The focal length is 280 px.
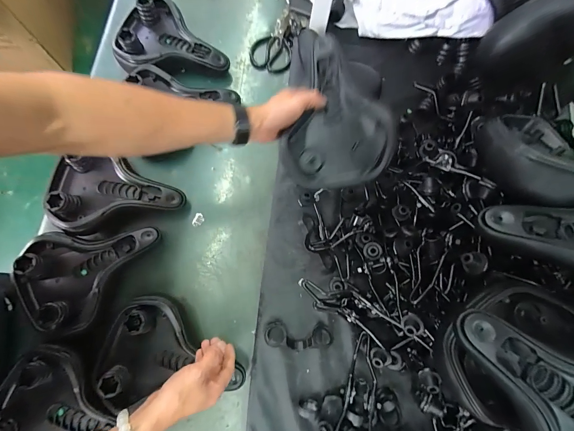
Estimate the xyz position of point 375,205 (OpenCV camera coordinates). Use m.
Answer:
(0.186, -0.020, 0.587)

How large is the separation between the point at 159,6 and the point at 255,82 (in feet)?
0.85

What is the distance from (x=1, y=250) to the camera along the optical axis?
127.8 cm

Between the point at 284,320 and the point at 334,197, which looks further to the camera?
the point at 334,197

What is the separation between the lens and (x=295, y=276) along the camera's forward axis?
562mm

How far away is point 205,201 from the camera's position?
2.146ft

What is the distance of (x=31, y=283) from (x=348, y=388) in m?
0.60

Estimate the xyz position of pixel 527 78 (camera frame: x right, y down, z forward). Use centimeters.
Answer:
(44.3, -25.3, 51.5)

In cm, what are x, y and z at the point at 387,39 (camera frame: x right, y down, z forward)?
(24.5, -42.9, 68.3)

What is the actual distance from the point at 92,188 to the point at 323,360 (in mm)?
550

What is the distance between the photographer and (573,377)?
11.36 inches

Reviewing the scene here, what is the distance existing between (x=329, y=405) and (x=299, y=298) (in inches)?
7.76

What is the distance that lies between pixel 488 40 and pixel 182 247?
0.69 metres

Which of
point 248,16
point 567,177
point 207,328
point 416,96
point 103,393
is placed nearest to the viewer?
point 567,177

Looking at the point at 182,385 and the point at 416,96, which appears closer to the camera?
the point at 182,385

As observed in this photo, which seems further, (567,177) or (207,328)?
(207,328)

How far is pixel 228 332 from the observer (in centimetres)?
54.9

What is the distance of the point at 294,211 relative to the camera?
58.9cm

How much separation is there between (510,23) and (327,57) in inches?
11.54

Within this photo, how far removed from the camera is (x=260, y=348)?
52.9 centimetres

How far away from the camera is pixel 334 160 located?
470 mm

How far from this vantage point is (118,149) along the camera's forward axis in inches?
13.44

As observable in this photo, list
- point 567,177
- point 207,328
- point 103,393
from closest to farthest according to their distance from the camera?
point 567,177, point 103,393, point 207,328
